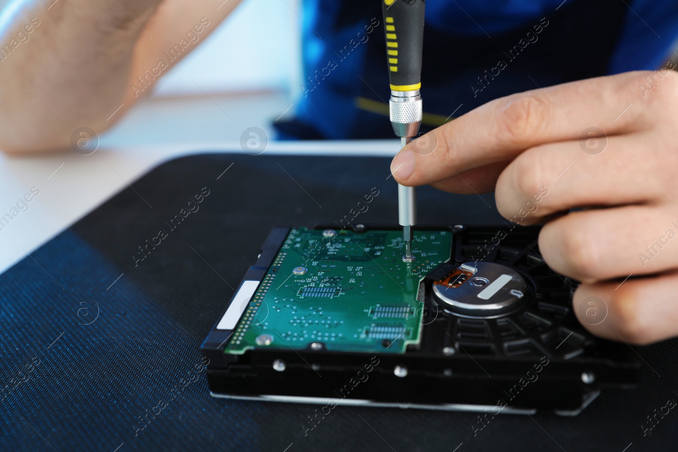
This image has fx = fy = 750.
What distance separates the screwdriver shaft from the camera?
Options: 10.9 in | 7.8 in | 15.4 in | 21.6 in
Answer: 10.9 in
What is the maximum extent of the hard drive?
Options: 2.9 in | 5.4 in
Answer: 5.4 in
How long is the screwdriver shaft please?
Options: 8.3 in | 3.0 in | 5.0 in | 1.8 in
Answer: 1.8 in
